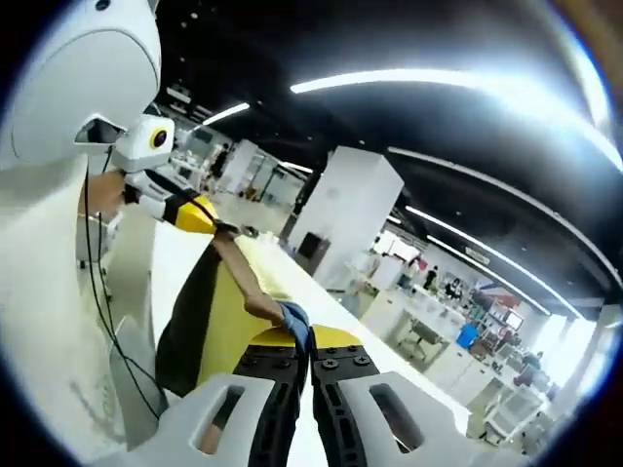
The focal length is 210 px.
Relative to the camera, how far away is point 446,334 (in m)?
1.821

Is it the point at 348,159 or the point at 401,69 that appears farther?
the point at 348,159

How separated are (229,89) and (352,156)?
295.4 cm

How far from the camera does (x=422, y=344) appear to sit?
2.675 meters

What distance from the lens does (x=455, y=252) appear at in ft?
18.108

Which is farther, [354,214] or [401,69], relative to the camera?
[354,214]

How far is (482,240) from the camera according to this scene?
3740mm

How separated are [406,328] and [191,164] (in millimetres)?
6195

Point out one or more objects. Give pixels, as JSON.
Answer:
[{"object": "garment", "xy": [228, 317]}]

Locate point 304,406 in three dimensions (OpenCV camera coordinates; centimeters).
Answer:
(-1.7, 51.7, 45.9)

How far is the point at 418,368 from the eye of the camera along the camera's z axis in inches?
88.73

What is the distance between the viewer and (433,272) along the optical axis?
5837mm

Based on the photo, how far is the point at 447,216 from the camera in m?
4.106

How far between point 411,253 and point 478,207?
2.341m

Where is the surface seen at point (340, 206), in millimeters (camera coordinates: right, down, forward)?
(473, -442, 3312)

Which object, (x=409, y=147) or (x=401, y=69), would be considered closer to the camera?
(x=401, y=69)

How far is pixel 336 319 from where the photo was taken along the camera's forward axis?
3.798 ft

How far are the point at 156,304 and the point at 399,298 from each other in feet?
8.712
